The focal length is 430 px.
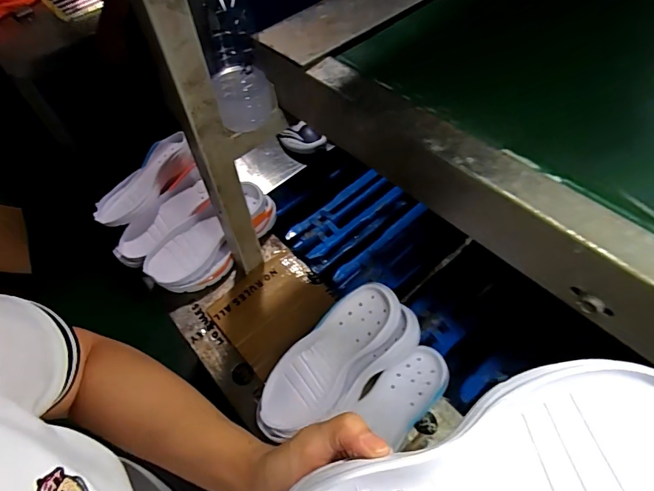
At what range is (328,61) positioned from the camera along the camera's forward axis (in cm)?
45.8

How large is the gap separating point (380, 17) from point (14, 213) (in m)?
1.63

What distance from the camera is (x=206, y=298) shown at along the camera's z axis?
0.73 metres

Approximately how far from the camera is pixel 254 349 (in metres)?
0.68

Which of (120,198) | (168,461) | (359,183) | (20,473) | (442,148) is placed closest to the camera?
(20,473)

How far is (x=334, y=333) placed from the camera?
1.970ft

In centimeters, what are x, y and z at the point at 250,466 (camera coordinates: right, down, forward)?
(-5.3, 15.0, 29.5)

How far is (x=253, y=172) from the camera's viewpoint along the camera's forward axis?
35.62 inches

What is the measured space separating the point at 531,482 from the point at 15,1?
1879mm

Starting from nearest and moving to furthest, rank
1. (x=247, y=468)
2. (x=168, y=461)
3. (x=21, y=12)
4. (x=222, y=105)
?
1. (x=247, y=468)
2. (x=168, y=461)
3. (x=222, y=105)
4. (x=21, y=12)

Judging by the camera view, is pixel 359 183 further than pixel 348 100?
Yes

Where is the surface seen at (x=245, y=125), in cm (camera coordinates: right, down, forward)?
(-10.1, -14.8, 51.4)

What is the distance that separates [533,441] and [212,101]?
0.42 metres

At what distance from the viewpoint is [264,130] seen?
528mm

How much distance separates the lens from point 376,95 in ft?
1.41

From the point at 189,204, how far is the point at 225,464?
565 mm

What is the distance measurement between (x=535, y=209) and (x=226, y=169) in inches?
14.73

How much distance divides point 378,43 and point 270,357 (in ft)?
1.53

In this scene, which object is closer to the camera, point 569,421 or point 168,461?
point 569,421

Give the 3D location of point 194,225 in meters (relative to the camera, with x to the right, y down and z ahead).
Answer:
(-0.237, -0.036, 0.750)

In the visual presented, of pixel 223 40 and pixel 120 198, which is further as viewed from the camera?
pixel 120 198

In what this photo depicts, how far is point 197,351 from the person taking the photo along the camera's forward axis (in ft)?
2.24

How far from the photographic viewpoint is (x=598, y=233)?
0.32m
